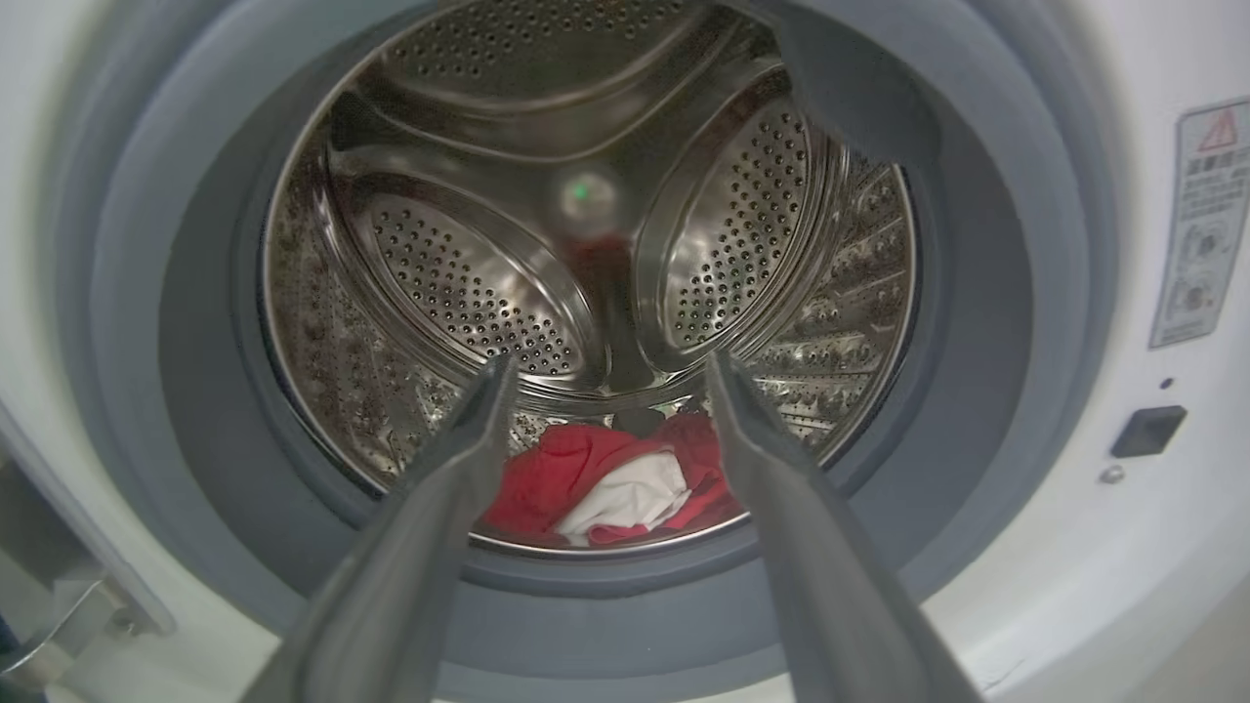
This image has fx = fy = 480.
Would a ruler show the clothes as wider than 60 millimeters?
=> no
What's the distance to the clothes from the camera position? No need to be exact.
=> about 350 millimeters
From end to end, how long is the clothes? No need to be exact.
=> about 98 millimeters
